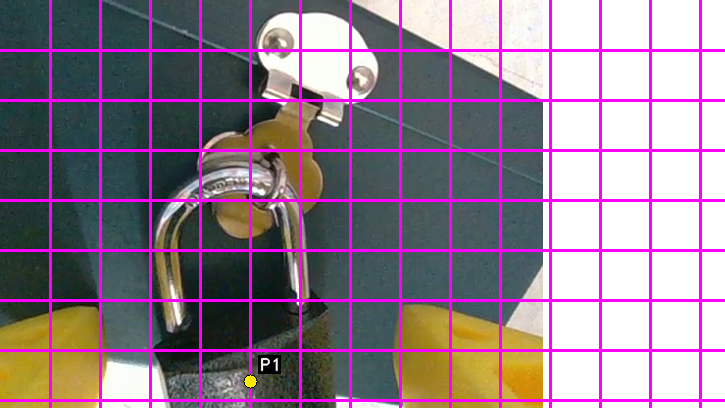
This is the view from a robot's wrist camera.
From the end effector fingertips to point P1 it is 10 mm.
